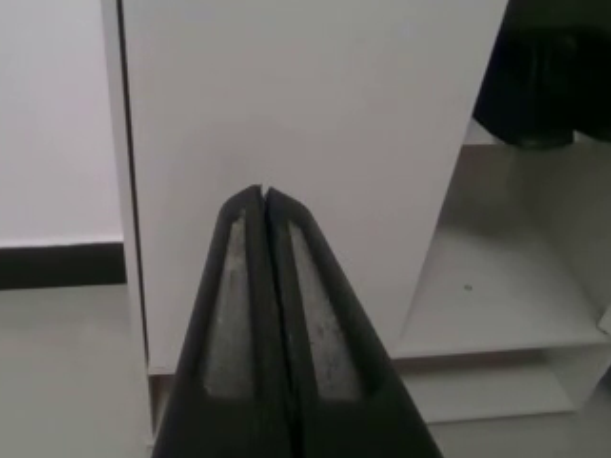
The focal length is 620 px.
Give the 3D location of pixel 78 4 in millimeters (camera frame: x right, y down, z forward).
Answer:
(-218, -217, 578)

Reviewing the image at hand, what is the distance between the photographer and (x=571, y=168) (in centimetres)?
71.6

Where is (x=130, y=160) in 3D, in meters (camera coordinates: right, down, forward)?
(-0.113, -0.044, 0.393)

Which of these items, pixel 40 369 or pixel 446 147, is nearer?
pixel 446 147

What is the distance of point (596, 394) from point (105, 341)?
1.930 ft

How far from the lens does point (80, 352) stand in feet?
2.35

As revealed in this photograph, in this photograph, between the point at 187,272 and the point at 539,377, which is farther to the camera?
the point at 539,377

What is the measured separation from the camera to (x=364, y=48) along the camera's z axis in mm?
390

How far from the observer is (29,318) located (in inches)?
29.00

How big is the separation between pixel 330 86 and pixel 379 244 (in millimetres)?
152

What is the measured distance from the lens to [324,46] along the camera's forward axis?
1.254ft

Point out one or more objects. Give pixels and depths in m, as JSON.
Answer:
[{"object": "black slippers", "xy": [568, 86], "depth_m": 0.602}]

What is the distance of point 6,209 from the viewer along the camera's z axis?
2.301ft

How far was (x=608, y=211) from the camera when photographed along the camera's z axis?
2.193 feet

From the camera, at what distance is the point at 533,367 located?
2.531 ft

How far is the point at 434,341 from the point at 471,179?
261 mm

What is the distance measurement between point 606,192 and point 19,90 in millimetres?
603

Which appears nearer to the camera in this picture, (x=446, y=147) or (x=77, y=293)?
(x=446, y=147)
